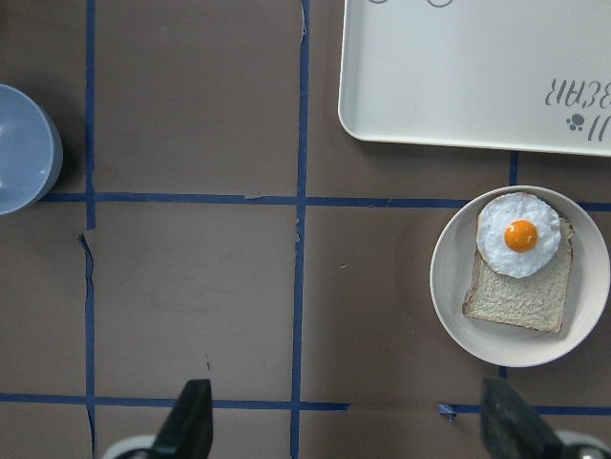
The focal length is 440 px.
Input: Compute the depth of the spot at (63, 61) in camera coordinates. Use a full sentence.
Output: The spot at (63, 61) has a depth from the camera of 50.3 cm.
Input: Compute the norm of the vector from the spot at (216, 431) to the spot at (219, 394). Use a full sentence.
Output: Taking depth into account, the spot at (216, 431) and the spot at (219, 394) are 4.5 cm apart.
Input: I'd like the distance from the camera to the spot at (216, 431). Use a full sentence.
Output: The picture puts the spot at (216, 431) at a depth of 52.3 cm.
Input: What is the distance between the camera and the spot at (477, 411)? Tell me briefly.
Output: The scene depth at the spot at (477, 411) is 51.9 cm.
